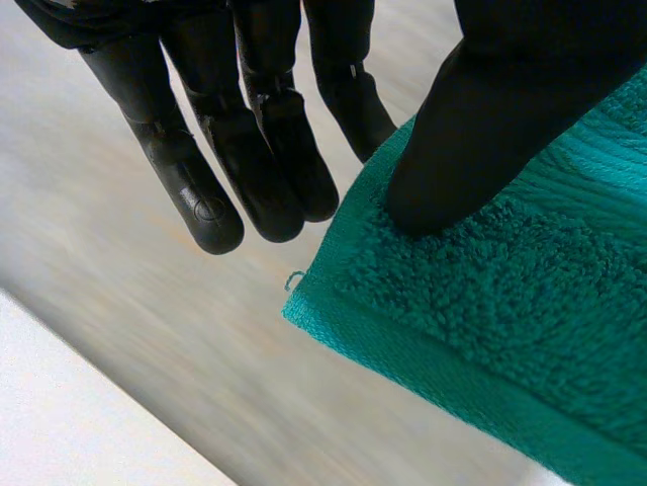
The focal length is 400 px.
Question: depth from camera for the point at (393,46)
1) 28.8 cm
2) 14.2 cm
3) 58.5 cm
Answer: 3

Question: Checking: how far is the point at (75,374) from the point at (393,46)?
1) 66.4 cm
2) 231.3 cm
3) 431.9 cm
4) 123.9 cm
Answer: 1

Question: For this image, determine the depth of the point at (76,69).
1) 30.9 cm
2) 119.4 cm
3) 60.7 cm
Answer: 3

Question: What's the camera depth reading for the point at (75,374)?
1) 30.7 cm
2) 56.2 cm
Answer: 2

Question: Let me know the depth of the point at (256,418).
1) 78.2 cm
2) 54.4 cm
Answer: 2

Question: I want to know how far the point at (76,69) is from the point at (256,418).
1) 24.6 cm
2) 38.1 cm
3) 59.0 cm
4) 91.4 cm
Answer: 3

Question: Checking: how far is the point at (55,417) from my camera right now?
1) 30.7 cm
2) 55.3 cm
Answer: 2

